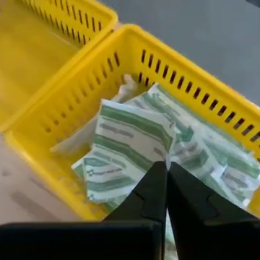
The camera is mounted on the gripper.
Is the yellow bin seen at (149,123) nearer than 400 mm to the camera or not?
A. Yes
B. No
A
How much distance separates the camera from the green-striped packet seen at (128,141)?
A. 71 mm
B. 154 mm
B
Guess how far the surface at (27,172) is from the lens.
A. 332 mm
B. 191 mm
B
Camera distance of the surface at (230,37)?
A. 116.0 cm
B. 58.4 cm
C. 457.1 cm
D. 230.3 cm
A
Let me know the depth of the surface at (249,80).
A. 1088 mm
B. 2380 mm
A
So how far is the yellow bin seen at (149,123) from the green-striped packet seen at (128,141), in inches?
0.7 in
